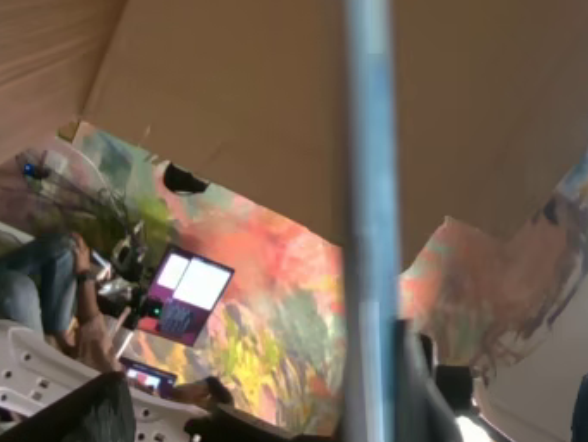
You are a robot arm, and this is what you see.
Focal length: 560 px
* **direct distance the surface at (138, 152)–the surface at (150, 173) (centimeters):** 10
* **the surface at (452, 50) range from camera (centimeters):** 83
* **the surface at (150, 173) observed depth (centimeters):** 246
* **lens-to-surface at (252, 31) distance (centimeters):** 87
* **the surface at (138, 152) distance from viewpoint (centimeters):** 242
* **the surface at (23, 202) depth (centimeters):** 250
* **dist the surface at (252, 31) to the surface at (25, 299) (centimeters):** 136
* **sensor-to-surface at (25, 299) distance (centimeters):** 186
